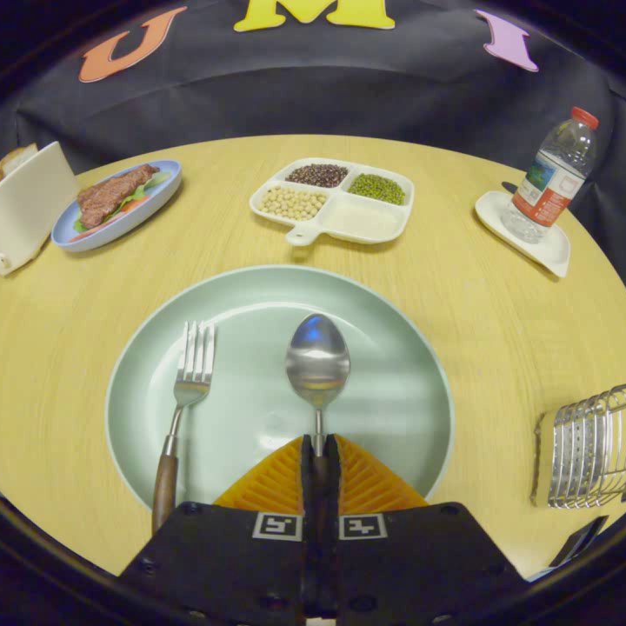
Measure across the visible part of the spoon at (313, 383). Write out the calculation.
Physical size ≈ 3.2 cm
Edges: (287, 375), (339, 391)
Apparent size = sqrt((339 - 287)^2 + (391 - 375)^2) = 54 px
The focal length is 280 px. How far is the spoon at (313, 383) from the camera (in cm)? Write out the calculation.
Depth = focal length * physical size / apparent size = 280 * 3.2 / 54 = 16.6 cm
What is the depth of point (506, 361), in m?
0.186
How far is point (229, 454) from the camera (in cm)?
13.5
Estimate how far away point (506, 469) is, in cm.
13.7
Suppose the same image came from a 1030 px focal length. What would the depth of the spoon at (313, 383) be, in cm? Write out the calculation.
Depth = focal length * physical size / apparent size = 1030 * 3.2 / 54 = 61.0 cm
